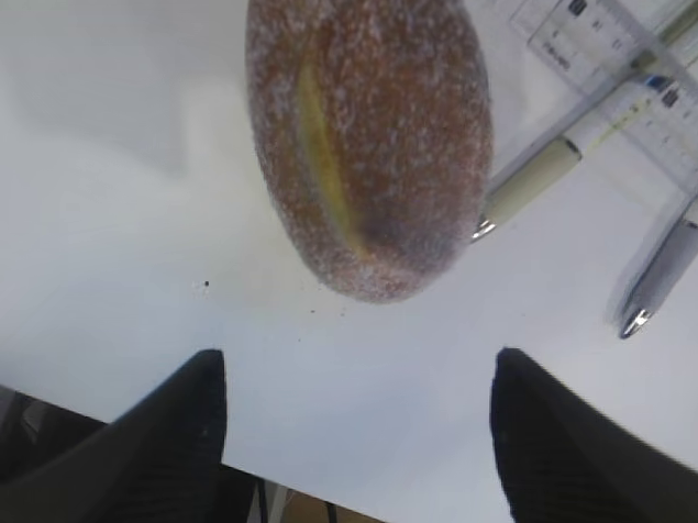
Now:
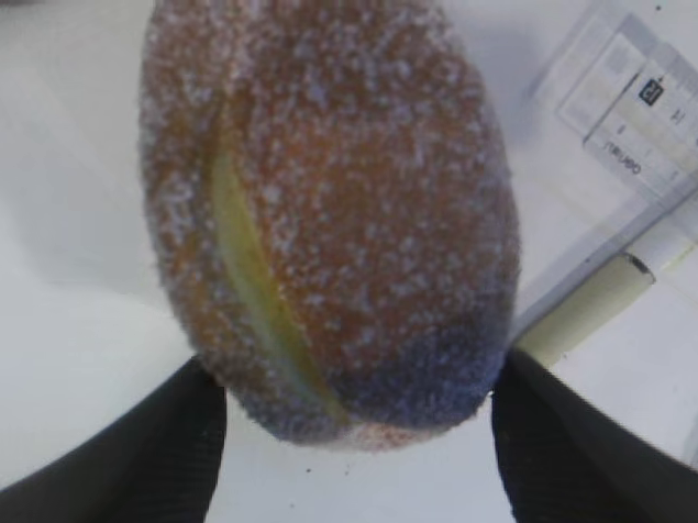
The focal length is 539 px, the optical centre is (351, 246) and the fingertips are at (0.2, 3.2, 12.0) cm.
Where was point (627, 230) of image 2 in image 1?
[563, 119]
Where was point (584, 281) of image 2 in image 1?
[529, 161]
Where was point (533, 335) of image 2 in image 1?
[491, 203]
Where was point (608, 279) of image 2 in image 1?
[547, 158]
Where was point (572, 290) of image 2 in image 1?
[519, 166]
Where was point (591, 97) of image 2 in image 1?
[533, 12]
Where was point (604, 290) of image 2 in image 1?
[543, 165]
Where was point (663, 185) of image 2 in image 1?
[587, 78]
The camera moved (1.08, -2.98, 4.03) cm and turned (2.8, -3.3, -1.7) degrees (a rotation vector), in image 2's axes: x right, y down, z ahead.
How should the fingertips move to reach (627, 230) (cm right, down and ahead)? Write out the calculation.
Match in image 1: (563, 119)
Lens distortion: small
Without the rotation = (563, 119) rotated by (-2.8, 3.3, 1.7) degrees = (601, 151)
Parallax in y = 151 − 230 = -79 px
Pixels from centre = 151 − 246 = -95 px
Depth = (focal length × move down − pixels from centre × move ahead) ÷ parallax = (539 × (-2.98) − (-95) × 4.03) ÷ (-79) = (-1606.22 − (-382.85)) ÷ (-79) = -1223.37 ÷ (-79) = 15.5 cm
Right of the camera = (x − centre x) × depth ÷ focal length = (627 − 351) × 15.5 ÷ 539 = 7.9 cm
Down from the camera = (y − centre y) × depth ÷ focal length = (230 − 246) × 15.5 ÷ 539 = -0.5 cm
Offset = (right, down, depth) − fingertips = (7.9, -0.5, 15.5) − (0.2, 3.2, 12.0) = (7.7, -3.7, 3.5) cm
If I closed now, would that point be between the fingertips? no
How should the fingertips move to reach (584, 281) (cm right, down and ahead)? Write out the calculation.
Match in image 1: (529, 161)
Lens distortion: small
Without the rotation = (529, 161) rotated by (-2.8, 3.3, 1.7) degrees = (565, 192)
Parallax in y = 192 − 281 = -89 px
Pixels from centre = 192 − 246 = -54 px
Depth = (focal length × move down − pixels from centre × move ahead) ÷ parallax = (539 × (-2.98) − (-54) × 4.03) ÷ (-89) = (-1606.22 − (-217.62)) ÷ (-89) = -1388.6 ÷ (-89) = 15.6 cm
Right of the camera = (x − centre x) × depth ÷ focal length = (584 − 351) × 15.6 ÷ 539 = 6.7 cm
Down from the camera = (y − centre y) × depth ÷ focal length = (281 − 246) × 15.6 ÷ 539 = 1.0 cm
Offset = (right, down, depth) − fingertips = (6.7, 1.0, 15.6) − (0.2, 3.2, 12.0) = (6.5, -2.2, 3.6) cm
If I closed now, would that point be between the fingertips? no
